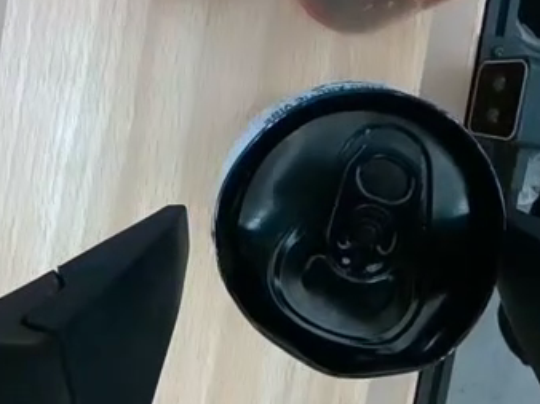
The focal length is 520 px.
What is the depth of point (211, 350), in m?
0.259
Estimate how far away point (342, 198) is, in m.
0.094
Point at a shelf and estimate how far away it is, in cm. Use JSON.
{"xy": [79, 101], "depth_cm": 23.9}
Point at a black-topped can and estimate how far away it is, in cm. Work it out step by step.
Pixel: (358, 227)
Endpoints: (340, 375), (376, 87)
Size in the image = √((376 − 340)² + (375 − 87)²) = 290 px
True size ≈ 5.3 cm
Depth = focal length × true size / size in the image = 520 × 5.3 / 290 = 9.5 cm
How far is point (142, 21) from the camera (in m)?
0.240
